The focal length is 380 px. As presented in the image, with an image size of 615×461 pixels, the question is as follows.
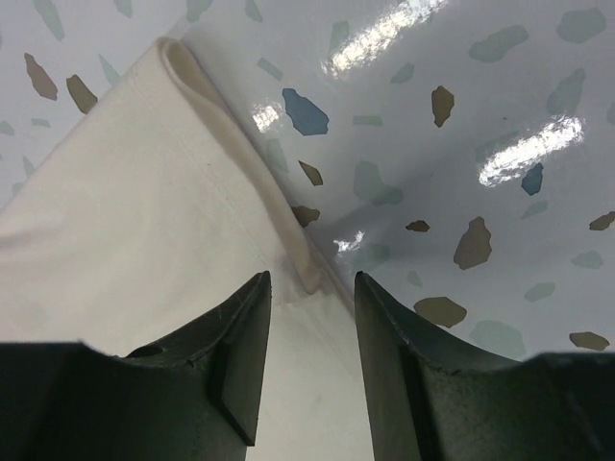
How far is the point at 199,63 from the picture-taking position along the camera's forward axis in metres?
0.145

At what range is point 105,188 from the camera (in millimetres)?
178

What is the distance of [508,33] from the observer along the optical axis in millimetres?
114

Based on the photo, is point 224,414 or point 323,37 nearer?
point 224,414

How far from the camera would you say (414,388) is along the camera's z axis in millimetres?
62

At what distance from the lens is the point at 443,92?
4.96 inches

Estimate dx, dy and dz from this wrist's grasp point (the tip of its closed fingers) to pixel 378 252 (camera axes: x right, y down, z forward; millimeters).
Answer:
(28, -11, 9)

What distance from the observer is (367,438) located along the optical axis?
208 millimetres

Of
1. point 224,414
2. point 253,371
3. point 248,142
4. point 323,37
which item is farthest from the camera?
point 248,142

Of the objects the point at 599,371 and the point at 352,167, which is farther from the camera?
the point at 352,167

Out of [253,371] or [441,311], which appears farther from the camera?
[441,311]

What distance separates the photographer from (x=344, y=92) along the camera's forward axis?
0.135 meters

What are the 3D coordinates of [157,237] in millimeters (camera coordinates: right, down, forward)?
(-76, 1, 182)

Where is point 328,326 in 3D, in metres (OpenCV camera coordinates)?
(0.006, 0.043, 0.182)

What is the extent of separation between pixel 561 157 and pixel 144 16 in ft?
0.523

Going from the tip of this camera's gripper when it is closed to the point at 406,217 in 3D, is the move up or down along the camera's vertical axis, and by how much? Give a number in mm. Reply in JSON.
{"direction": "up", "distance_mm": 25}

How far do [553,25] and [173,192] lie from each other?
0.151m

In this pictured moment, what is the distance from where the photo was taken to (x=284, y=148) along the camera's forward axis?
15.0 cm

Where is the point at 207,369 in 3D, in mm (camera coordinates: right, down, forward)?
(-18, 23, 64)

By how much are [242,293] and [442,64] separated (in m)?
0.098

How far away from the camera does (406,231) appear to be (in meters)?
0.151

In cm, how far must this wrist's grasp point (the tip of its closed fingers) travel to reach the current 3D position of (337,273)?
2.2

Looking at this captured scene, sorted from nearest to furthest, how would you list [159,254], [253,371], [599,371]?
[599,371] → [253,371] → [159,254]

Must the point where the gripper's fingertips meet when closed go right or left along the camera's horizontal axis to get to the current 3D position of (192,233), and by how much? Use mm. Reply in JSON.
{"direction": "left", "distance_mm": 55}

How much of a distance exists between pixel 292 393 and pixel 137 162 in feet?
0.471

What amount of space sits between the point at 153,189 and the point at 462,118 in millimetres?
131

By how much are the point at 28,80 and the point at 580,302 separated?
0.253m
